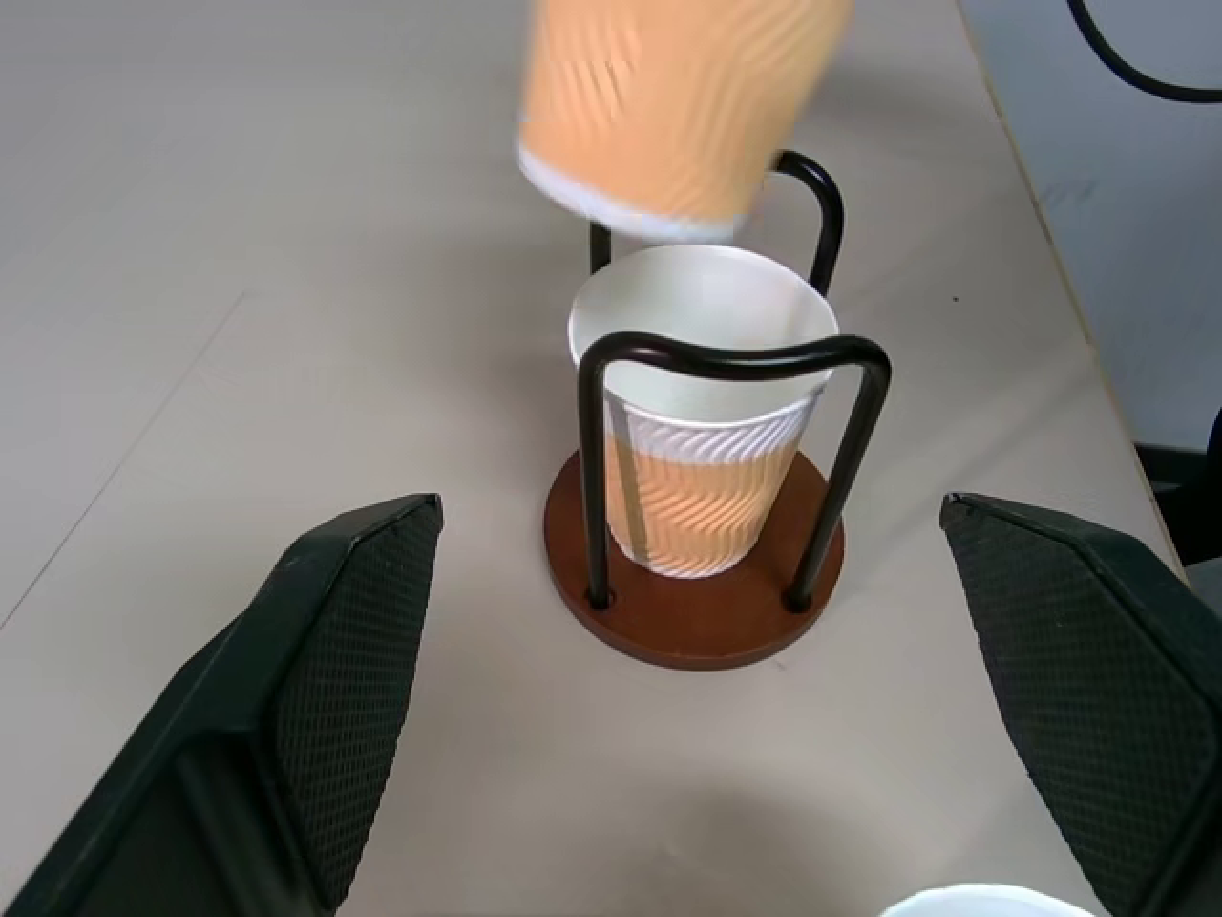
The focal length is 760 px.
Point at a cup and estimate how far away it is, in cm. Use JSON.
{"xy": [659, 104], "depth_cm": 14.3}
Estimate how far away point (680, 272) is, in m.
0.22
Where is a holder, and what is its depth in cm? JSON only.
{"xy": [732, 619], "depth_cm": 23.9}
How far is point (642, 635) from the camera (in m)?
0.23
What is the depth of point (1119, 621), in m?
0.07
